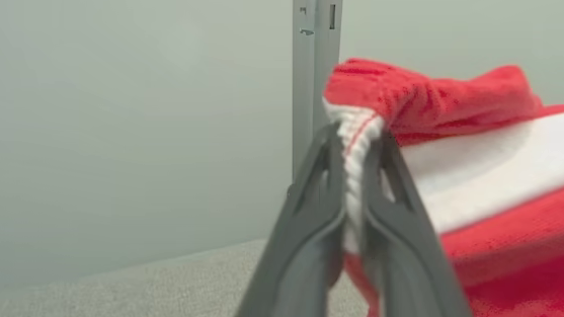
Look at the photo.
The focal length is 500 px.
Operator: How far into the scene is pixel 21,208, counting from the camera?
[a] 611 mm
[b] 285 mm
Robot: a
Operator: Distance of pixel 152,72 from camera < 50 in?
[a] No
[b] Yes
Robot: b
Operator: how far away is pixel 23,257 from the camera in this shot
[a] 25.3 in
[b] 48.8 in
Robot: a
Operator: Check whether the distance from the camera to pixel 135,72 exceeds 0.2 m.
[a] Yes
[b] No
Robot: a
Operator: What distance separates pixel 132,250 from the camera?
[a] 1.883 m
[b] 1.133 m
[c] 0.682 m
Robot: c
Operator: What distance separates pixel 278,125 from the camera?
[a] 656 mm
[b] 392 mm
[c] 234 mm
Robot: a
